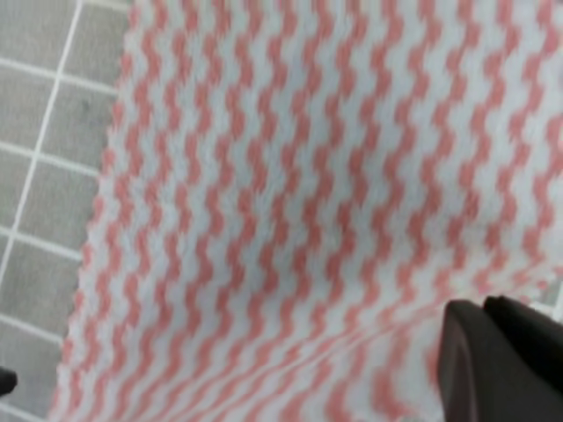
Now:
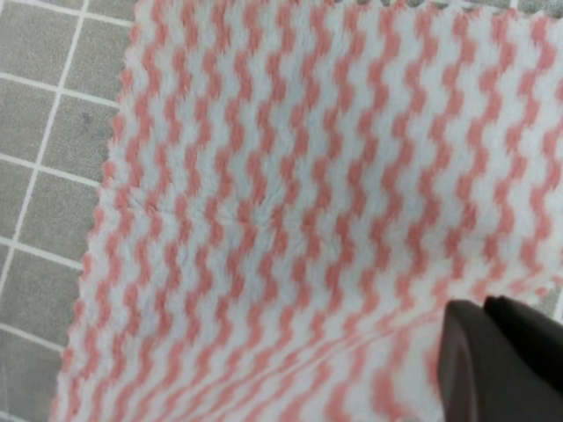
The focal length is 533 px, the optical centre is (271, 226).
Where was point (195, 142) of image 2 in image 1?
[195, 130]
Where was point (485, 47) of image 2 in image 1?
[489, 30]
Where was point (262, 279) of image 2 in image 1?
[263, 269]
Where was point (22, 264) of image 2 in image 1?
[22, 254]
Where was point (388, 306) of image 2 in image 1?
[389, 297]
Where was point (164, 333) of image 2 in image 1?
[164, 324]
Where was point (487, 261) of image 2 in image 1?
[489, 250]
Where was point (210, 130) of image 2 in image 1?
[210, 117]
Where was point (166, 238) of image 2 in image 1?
[166, 228]
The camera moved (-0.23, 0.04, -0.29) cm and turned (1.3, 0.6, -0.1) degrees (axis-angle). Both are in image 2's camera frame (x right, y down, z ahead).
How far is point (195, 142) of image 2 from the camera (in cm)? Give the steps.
Same point in image 1: (195, 130)
Lens distortion: small
Corrected for the turn = (195, 130) rotated by (-1.3, -0.6, 0.1) degrees = (190, 142)
Shift in x = 190 − 195 = -5 px, too small to triangulate
Depth by eye ≈ 24.4 cm
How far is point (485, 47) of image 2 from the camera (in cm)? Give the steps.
Same point in image 1: (489, 30)
Lens distortion: small
Corrected for the turn = (489, 30) rotated by (-1.3, -0.6, 0.1) degrees = (481, 45)
Shift in x = 481 − 485 = -4 px, too small to triangulate
Depth by eye ≈ 22.2 cm
